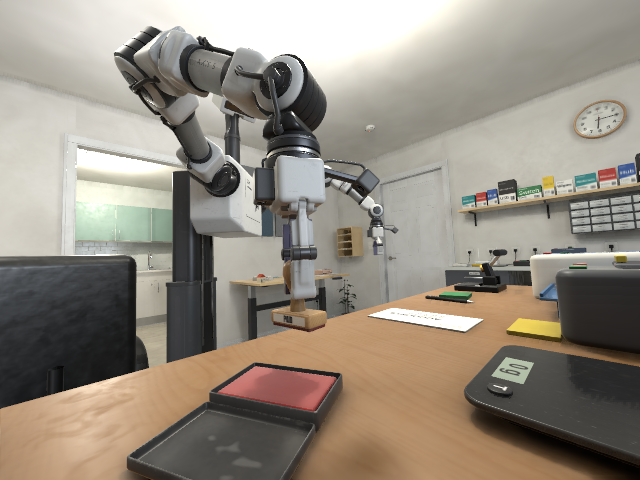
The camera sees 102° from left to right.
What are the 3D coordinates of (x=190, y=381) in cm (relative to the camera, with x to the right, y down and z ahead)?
(-14.9, 16.3, 29.7)

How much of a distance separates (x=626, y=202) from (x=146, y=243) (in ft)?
20.452

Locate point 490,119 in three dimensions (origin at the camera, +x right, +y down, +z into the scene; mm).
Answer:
(1813, -1282, 2740)

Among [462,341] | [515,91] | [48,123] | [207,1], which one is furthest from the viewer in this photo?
[515,91]

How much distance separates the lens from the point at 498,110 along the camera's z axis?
266.6cm

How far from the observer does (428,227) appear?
3268mm

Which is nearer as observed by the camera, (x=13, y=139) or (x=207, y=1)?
(x=207, y=1)

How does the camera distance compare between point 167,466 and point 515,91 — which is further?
point 515,91

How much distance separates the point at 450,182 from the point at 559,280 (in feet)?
9.842

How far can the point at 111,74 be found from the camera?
194.1 centimetres

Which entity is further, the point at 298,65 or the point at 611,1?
the point at 611,1

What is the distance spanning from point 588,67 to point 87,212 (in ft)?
20.322

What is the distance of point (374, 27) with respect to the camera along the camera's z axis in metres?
1.635

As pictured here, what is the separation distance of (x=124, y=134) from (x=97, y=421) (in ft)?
9.586

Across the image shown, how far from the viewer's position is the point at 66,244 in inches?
80.92

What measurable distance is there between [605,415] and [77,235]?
540.6 cm

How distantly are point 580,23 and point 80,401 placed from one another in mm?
2859

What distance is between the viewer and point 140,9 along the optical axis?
1.458 meters

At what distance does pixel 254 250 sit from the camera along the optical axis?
3201mm

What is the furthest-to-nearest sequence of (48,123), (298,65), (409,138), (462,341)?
(409,138)
(48,123)
(462,341)
(298,65)

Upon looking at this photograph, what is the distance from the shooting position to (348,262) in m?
4.139

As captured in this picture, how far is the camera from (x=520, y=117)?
2.553 metres

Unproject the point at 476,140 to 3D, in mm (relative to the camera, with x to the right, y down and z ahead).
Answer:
(1721, -1094, 2833)
